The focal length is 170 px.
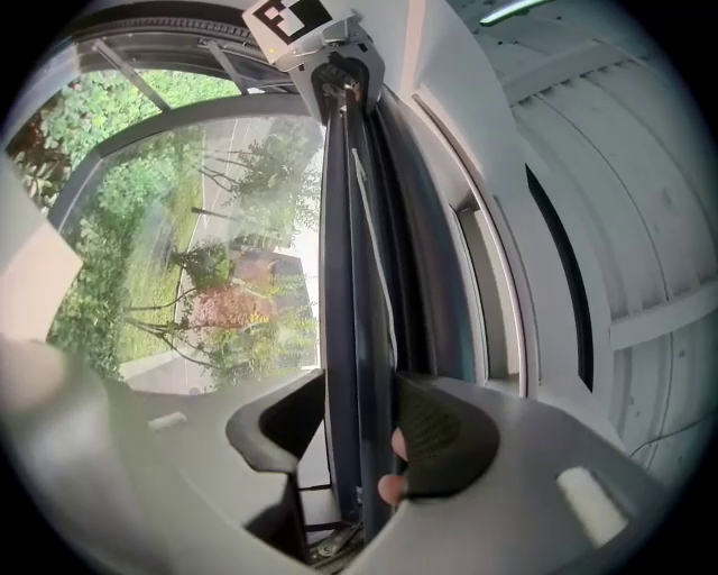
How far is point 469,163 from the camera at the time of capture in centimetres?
18.7

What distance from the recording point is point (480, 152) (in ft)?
1.280

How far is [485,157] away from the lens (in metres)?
0.407
